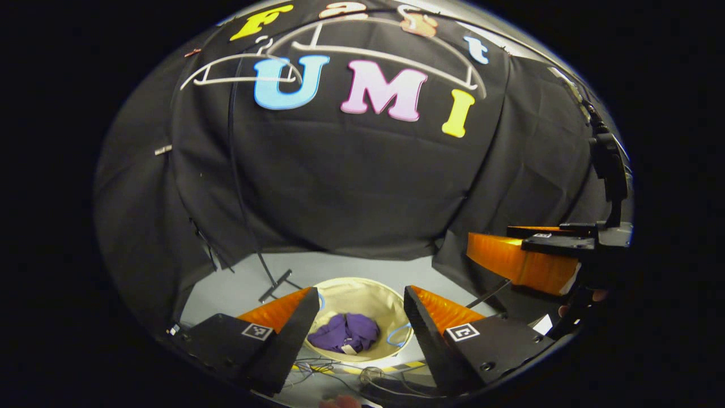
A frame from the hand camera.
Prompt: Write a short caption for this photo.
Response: Gripper above a basket of fabric

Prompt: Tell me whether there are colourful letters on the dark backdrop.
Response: Yes, colourful letters are on the dark backdrop.

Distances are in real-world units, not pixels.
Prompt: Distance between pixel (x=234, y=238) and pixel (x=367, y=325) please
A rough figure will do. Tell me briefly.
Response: approx 0.93 m

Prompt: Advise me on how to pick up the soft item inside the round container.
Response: Pinch a raised fold of the fabric and lift it straight up, clear of the rim.

